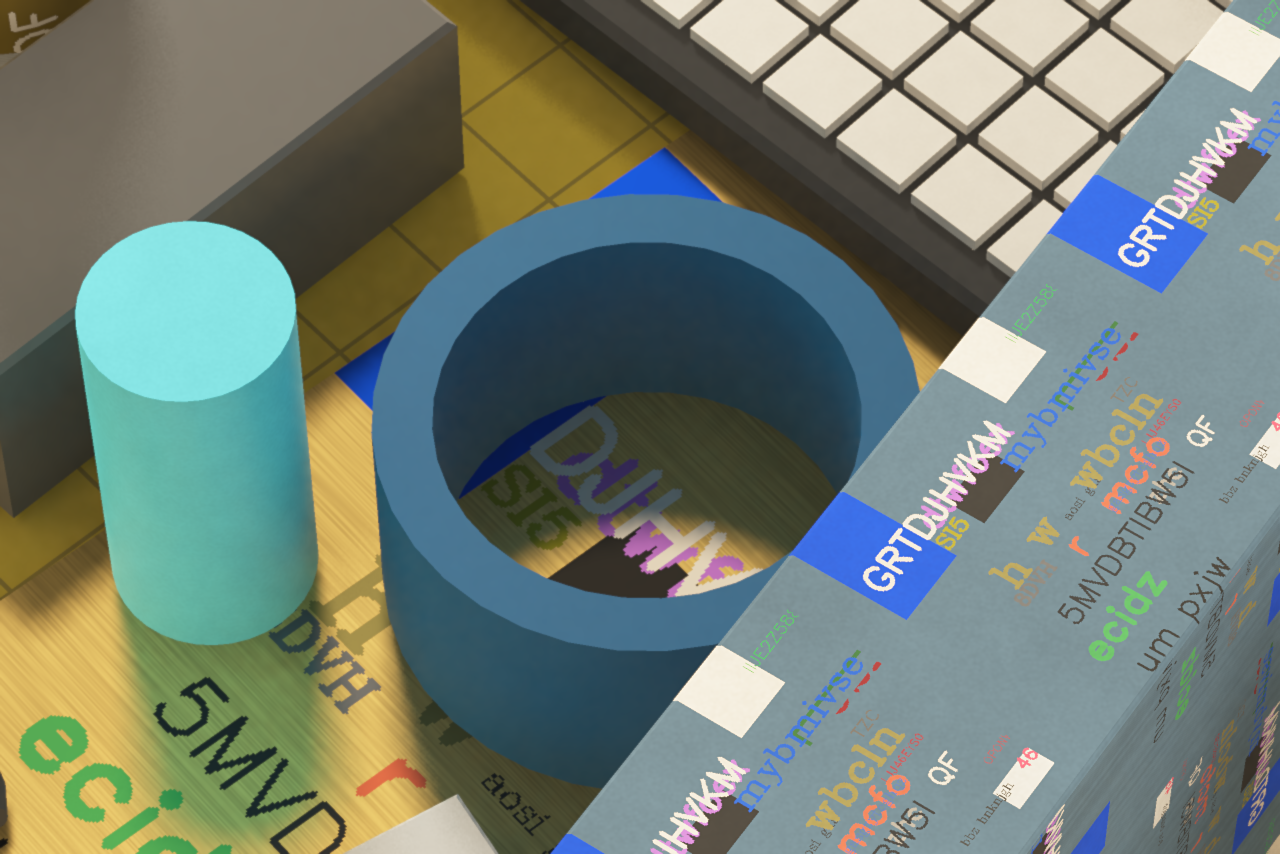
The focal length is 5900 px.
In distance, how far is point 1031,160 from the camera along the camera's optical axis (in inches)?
43.80

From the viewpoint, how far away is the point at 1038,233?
43.43 inches

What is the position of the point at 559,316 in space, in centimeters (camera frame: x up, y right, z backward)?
(2.0, -1.5, -107.7)

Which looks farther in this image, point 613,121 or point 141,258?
point 613,121

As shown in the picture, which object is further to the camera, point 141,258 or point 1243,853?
point 141,258

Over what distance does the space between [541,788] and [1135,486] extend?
229 millimetres

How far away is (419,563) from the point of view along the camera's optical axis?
1.031m

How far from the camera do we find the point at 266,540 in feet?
3.451

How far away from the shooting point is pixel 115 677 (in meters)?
1.070

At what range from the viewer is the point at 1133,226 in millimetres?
879

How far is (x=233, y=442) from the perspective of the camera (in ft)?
3.352

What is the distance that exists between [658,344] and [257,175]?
0.264 feet

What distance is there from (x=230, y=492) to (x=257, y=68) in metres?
0.097

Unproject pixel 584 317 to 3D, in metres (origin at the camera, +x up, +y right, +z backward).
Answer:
(0.020, -0.010, -1.081)

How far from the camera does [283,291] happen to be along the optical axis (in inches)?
40.19

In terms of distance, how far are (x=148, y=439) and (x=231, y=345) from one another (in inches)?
0.89

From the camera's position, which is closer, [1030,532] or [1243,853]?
[1030,532]
